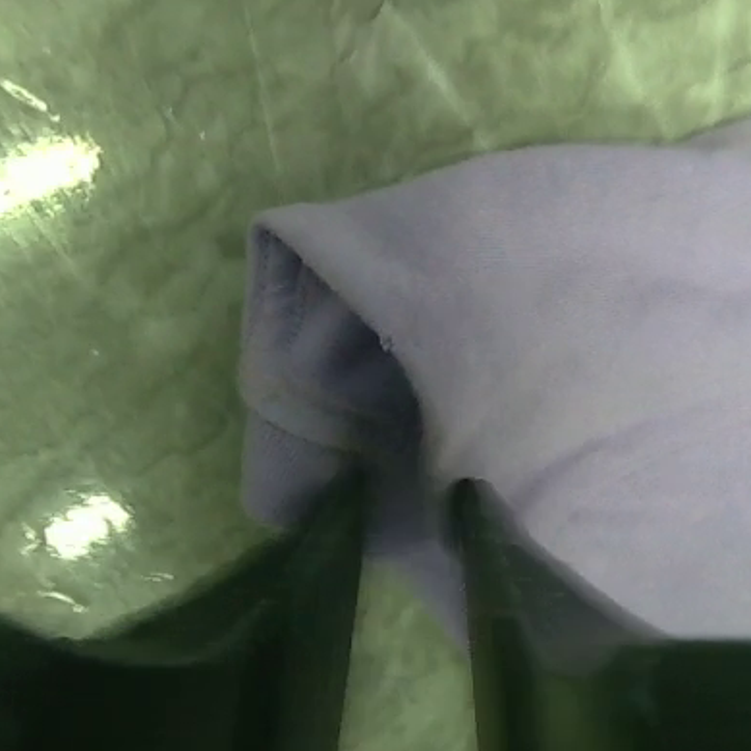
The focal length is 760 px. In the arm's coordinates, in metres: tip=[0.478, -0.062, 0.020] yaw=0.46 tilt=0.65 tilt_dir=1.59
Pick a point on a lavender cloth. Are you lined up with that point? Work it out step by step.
Lavender cloth: at (746, 363)
Going straight down, the gripper lands at: (405, 483)
Offset right in the picture ≈ 0.080 m
Offset up in the picture ≈ 0.020 m
Picture right, in the arm's axes = (cos(yaw), sin(yaw)) = (cos(0.46), sin(0.46)) = (0.896, 0.444)
Picture up, in the arm's axes = (-sin(yaw), cos(yaw)) = (-0.444, 0.896)
Move = offset right × picture right + offset up × picture up = 0.080 × (0.896, 0.444) + 0.020 × (-0.444, 0.896) = (0.063, 0.053) m
Target = tip + move = (0.478, -0.062) + (0.063, 0.053) = (0.541, -0.009) m
Distance to move = √(0.063² + 0.053²) = 0.082 m
Lined up (within 0.02 m)? 0.082 ≥ 0.02, so no
